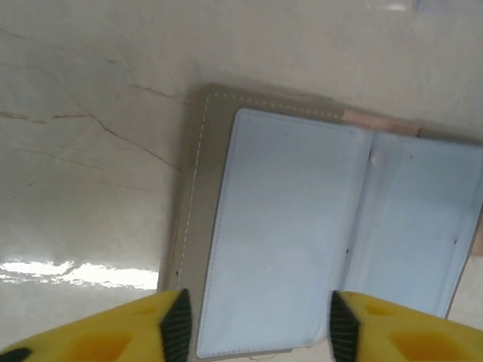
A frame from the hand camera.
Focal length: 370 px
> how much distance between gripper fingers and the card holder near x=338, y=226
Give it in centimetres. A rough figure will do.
About 6 cm
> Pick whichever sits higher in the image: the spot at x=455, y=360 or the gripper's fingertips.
The gripper's fingertips
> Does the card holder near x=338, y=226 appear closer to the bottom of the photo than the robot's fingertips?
No
